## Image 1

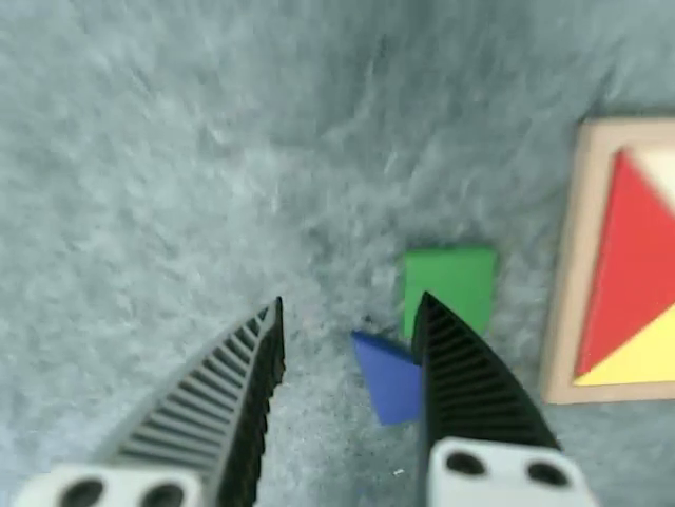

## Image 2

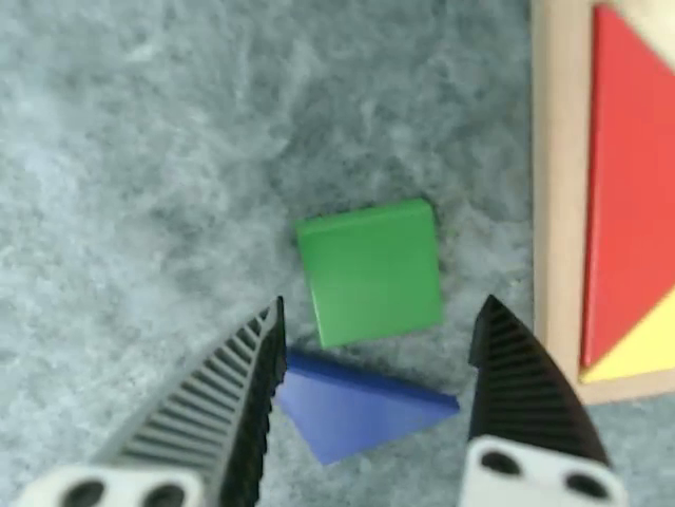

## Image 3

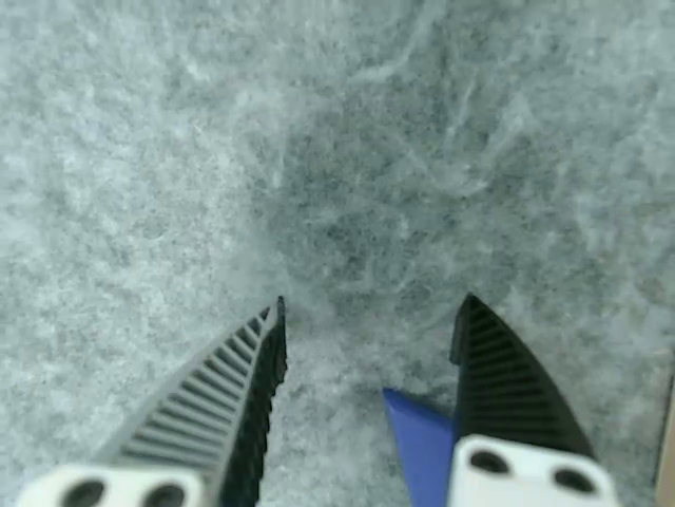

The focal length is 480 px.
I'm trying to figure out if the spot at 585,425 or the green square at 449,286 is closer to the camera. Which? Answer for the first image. green square at 449,286
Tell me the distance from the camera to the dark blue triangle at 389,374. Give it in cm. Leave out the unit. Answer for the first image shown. 19.9
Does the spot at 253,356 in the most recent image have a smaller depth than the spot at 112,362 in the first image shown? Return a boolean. True
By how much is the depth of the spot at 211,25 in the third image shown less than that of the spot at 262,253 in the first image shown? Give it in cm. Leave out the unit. 7.7
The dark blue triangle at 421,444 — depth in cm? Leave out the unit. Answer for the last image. 12.8
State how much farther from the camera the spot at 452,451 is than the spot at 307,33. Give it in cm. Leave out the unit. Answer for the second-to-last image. 5.2
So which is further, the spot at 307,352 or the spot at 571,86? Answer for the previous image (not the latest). spot at 307,352
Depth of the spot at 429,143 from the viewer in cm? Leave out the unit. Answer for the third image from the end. 17.7
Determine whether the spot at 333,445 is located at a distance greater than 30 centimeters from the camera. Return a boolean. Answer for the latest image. False
